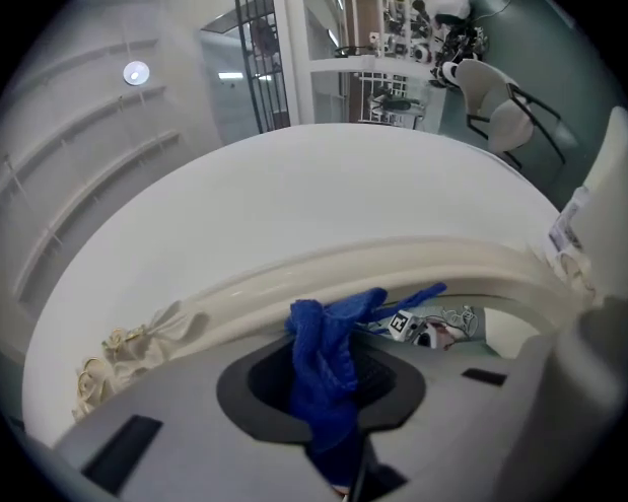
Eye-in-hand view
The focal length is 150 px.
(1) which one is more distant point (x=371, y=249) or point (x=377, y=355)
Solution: I'd go with point (x=371, y=249).
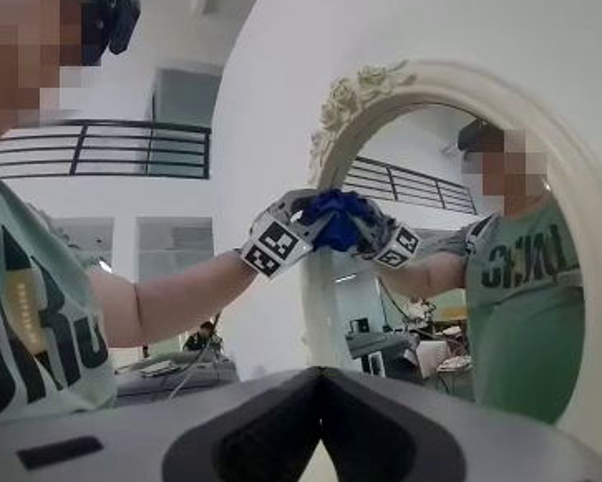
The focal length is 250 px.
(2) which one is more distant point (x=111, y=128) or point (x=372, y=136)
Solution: I'd go with point (x=111, y=128).
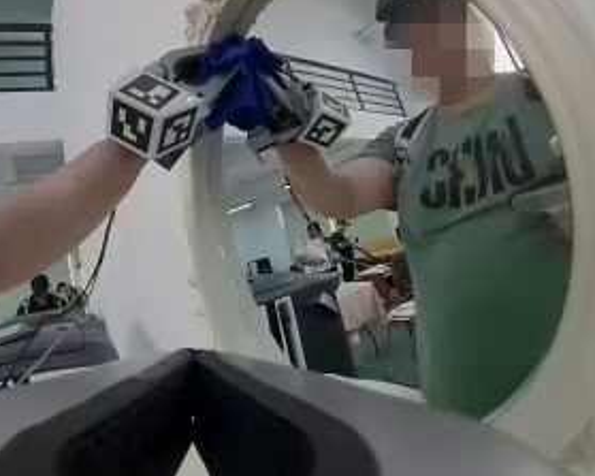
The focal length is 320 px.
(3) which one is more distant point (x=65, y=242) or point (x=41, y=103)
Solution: I'd go with point (x=41, y=103).
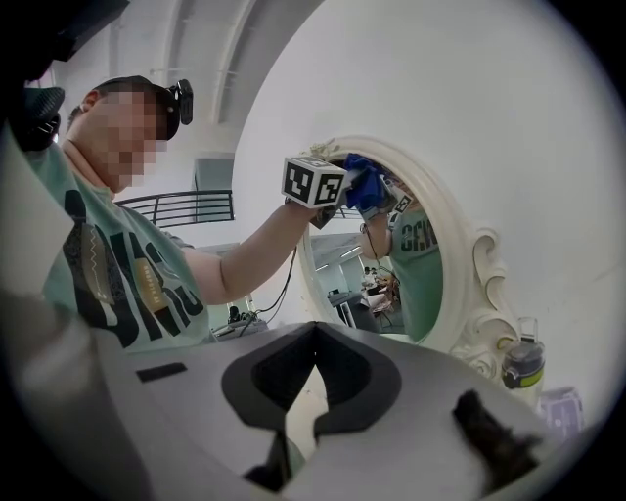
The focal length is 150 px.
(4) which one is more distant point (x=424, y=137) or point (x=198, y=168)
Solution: I'd go with point (x=198, y=168).
